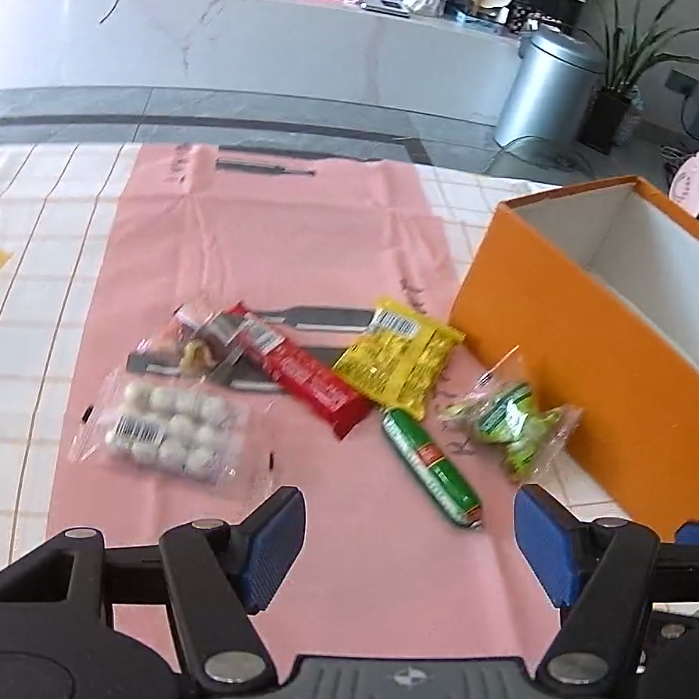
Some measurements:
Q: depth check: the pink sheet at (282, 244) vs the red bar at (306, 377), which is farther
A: The pink sheet
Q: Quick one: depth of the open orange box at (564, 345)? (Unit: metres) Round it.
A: 0.37 metres
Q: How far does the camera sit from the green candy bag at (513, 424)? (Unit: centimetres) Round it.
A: 35 centimetres
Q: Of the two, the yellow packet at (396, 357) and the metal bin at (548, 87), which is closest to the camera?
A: The yellow packet
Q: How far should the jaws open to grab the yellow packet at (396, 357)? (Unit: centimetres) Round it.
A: 6 centimetres
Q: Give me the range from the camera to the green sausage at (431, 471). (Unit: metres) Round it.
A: 0.33 metres
